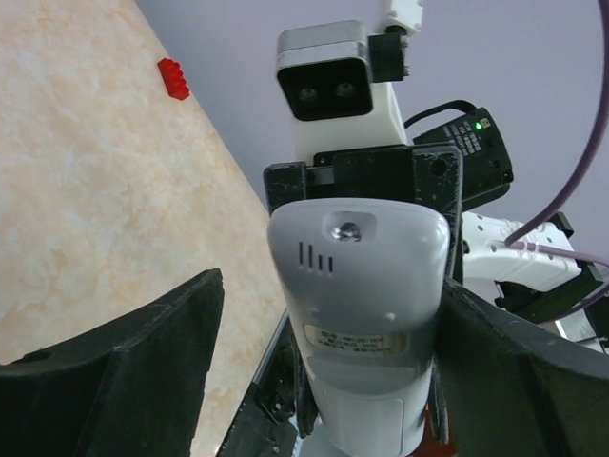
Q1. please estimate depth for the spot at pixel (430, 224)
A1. 0.100 m

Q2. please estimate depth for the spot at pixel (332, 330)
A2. 0.117 m

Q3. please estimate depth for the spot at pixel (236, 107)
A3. 0.812 m

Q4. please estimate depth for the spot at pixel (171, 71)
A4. 0.690 m

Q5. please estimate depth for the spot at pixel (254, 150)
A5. 0.840 m

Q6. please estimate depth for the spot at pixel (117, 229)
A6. 0.485 m

